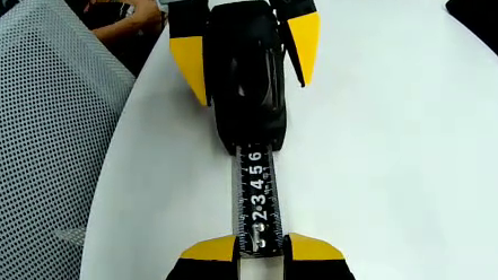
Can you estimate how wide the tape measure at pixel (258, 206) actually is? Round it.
~2 cm.
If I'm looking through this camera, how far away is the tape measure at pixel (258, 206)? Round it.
~13 cm.
